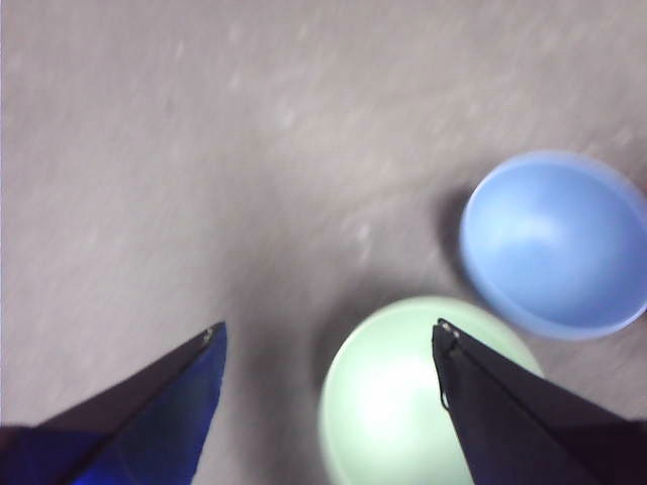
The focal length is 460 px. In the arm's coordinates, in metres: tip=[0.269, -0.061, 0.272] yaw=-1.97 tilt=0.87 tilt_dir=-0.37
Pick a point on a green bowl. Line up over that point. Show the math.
Green bowl: pixel (387, 433)
Going straight down, the gripper lands at: (341, 431)
Gap right in the picture ≈ 0.036 m
Gap up in the picture ≈ 0.003 m
Picture right, in the arm's axes = (cos(yaw), sin(yaw)) = (cos(-1.97), sin(-1.97)) = (-0.389, -0.921)
Picture up, in the arm's axes = (-sin(yaw), cos(yaw)) = (0.921, -0.389)
Move = gap right * picture right + gap up * picture up = 0.036 * (-0.389, -0.921) + 0.003 * (0.921, -0.389) = (-0.011, -0.034) m
Goal = tip + move = (0.269, -0.061) + (-0.011, -0.034) = (0.258, -0.095) m
Distance to move = sqrt((-0.011)^2 + (-0.034)^2) = 0.036 m
Lined up before moving (within 0.02 m)? 0.036 >= 0.02, so no
